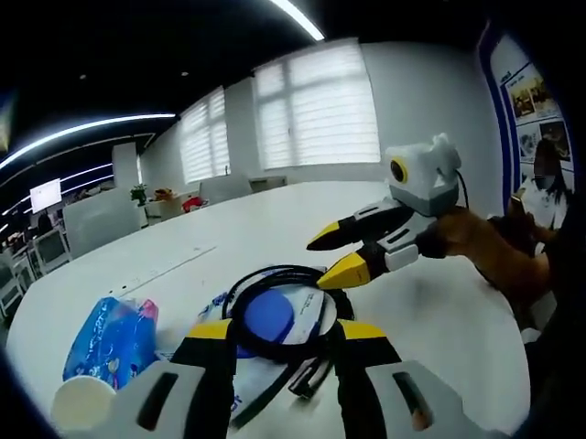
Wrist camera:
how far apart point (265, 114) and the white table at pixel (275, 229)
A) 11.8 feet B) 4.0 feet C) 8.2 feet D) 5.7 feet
C
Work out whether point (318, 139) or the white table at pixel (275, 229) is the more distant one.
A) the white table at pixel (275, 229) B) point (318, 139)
B
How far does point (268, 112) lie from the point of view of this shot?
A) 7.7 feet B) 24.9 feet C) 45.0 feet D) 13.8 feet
A
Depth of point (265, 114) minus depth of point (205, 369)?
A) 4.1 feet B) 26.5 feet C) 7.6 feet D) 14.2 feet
C
